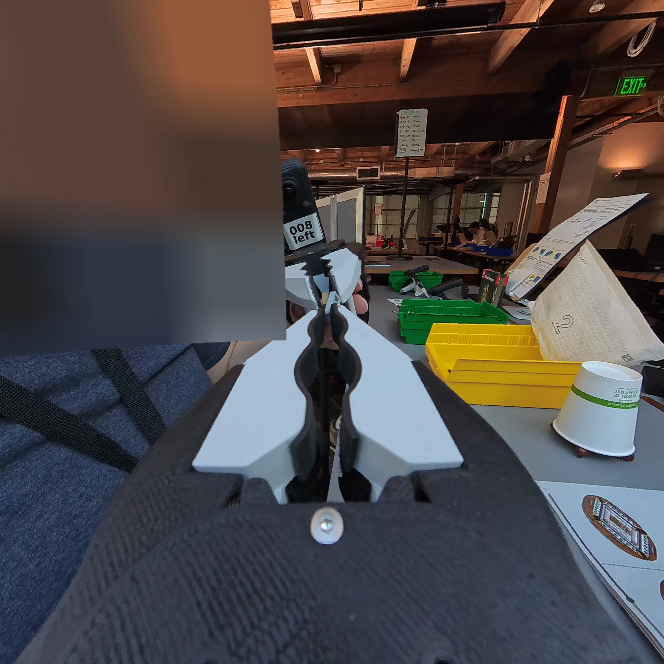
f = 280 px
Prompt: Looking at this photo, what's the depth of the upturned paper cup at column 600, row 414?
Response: Approx. 384 millimeters

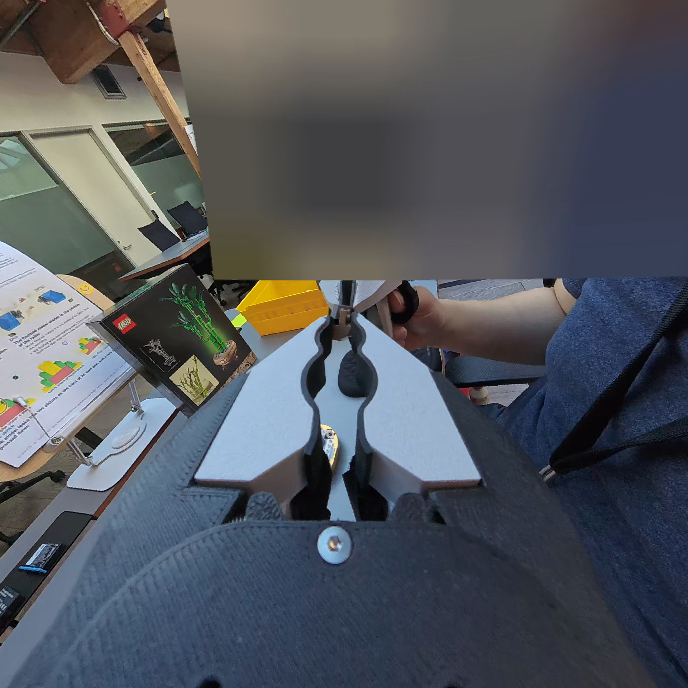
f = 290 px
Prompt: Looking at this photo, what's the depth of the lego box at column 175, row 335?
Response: Approx. 548 millimeters

